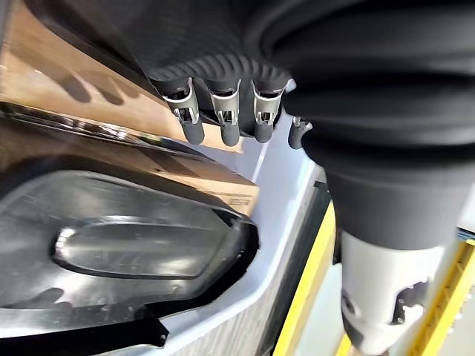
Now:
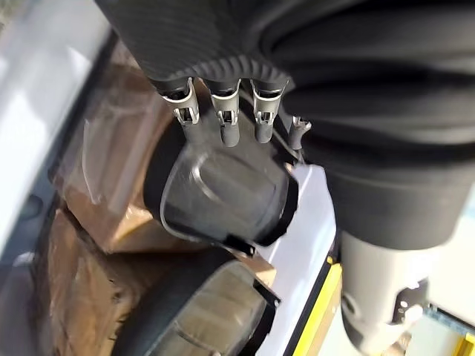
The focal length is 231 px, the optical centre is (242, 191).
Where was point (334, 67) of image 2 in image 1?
on the gripper
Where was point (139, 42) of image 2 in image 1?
on the gripper
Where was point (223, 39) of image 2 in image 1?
on the gripper
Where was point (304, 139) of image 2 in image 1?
on the gripper
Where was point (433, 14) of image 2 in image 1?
on the gripper
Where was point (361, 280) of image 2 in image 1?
on the gripper
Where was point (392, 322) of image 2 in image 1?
on the gripper
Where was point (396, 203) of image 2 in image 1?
on the gripper
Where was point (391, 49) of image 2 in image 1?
on the gripper
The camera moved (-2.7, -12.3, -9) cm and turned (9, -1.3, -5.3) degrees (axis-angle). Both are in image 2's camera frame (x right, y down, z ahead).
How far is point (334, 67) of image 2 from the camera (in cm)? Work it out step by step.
Same point in image 1: it moves with the camera, so can't triangulate
Depth by eye: about 5.1 cm
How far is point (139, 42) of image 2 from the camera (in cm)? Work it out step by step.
Same point in image 1: it moves with the camera, so can't triangulate
Depth by eye: about 7.8 cm
